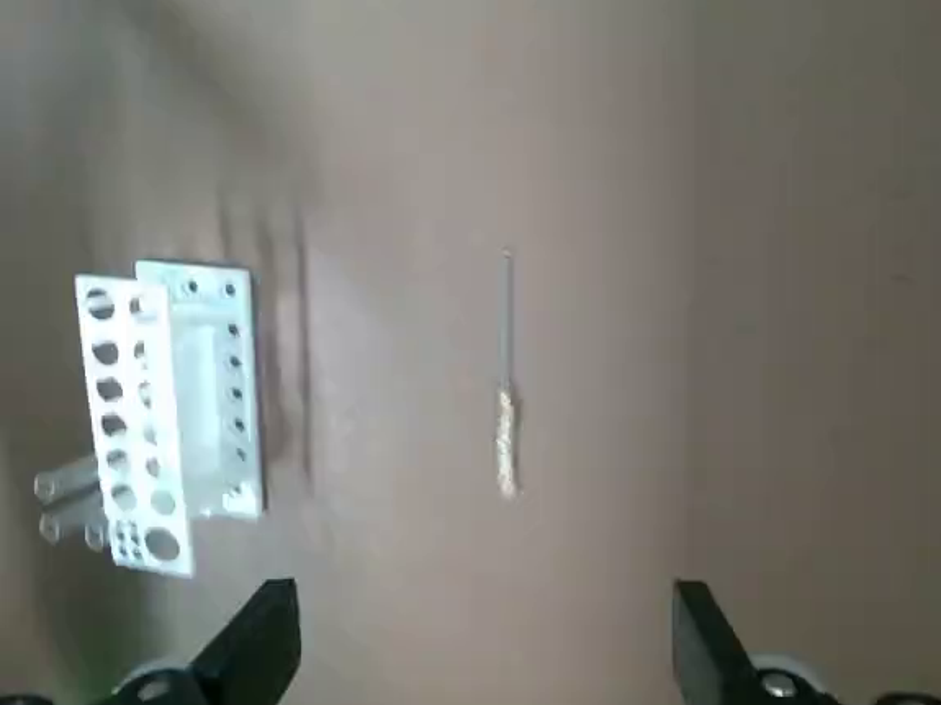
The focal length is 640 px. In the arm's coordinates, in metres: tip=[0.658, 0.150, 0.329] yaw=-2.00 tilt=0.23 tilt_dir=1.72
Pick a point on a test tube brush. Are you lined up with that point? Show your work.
Test tube brush: at (506, 399)
Where the gripper would land: (601, 335)
Offset right in the picture ≈ -0.073 m
Offset up in the picture ≈ -0.053 m
Picture right, in the arm's axes = (cos(yaw), sin(yaw)) = (cos(-2.00), sin(-2.00)) = (-0.416, -0.909)
Picture up, in the arm's axes = (-sin(yaw), cos(yaw)) = (0.909, -0.416)
Move = offset right × picture right + offset up × picture up = -0.073 × (-0.416, -0.909) + (-0.053) × (0.909, -0.416) = (-0.018, 0.088) m
Goal = tip + move = (0.658, 0.150) + (-0.018, 0.088) = (0.640, 0.238) m
Length of the move = √((-0.018)² + 0.088²) = 0.090 m
Lined up (within 0.02 m)? 0.090 ≥ 0.02, so no
